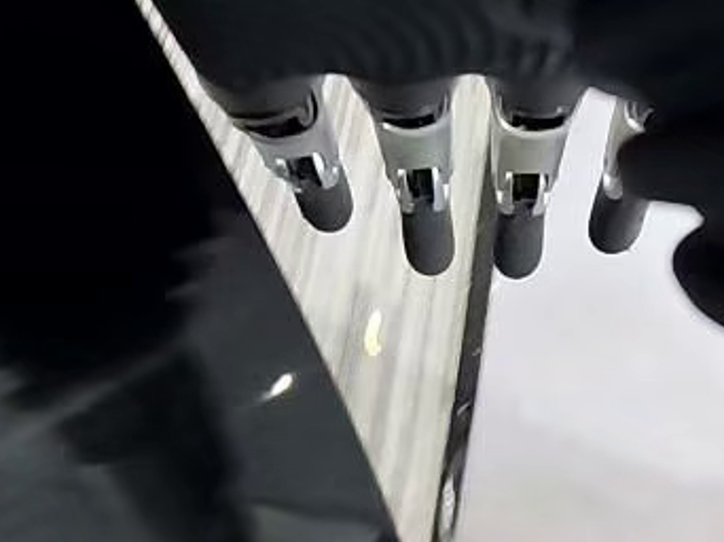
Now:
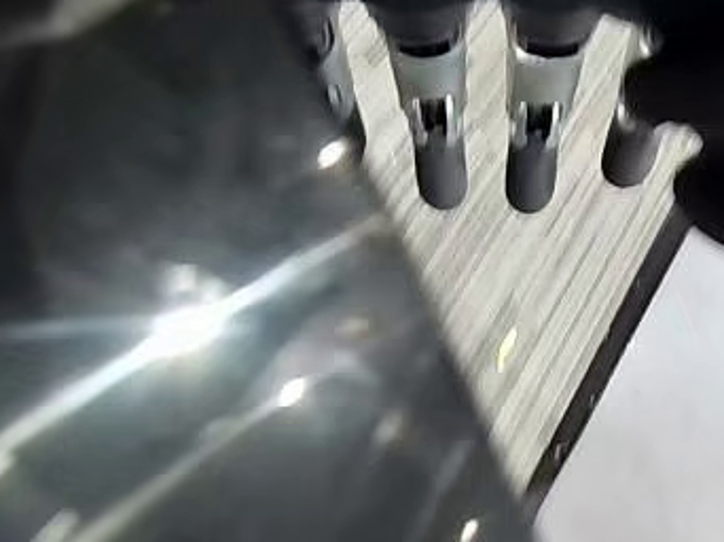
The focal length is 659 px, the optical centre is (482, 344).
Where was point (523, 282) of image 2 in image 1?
[367, 261]
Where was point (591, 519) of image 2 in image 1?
[508, 463]
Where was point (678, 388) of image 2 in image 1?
[547, 311]
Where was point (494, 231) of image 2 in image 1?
hidden
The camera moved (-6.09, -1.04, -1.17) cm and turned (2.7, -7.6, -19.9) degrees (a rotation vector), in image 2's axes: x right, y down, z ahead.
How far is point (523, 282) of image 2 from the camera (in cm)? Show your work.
Same point in image 1: (367, 261)
Lens distortion: small
Corrected for the turn = (367, 261) rotated by (-2.7, 7.6, 19.9) degrees = (483, 274)
Shift in x = 483 - 523 = -40 px
Pixels from centre = 483 - 482 = 1 px
Depth = (focal length * move right - pixels from centre * move ahead) / shift = (659 * (-6.09) - 1 * (-1.17)) / (-40) = (-4013.31 - (-1.17)) / (-40) = -4012.14 / (-40) = 100.3 cm
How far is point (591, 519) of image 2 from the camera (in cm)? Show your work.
Same point in image 1: (508, 463)
Lens distortion: small
Corrected for the turn = (508, 463) rotated by (-2.7, 7.6, 19.9) degrees = (547, 513)
Shift in x = 547 - 591 = -44 px
Pixels from centre = 547 - 482 = 65 px
Depth = (focal length * move right - pixels from centre * move ahead) / shift = (659 * (-6.09) - 65 * (-1.17)) / (-44) = (-4013.31 - (-76.05)) / (-44) = -3937.26 / (-44) = 89.5 cm
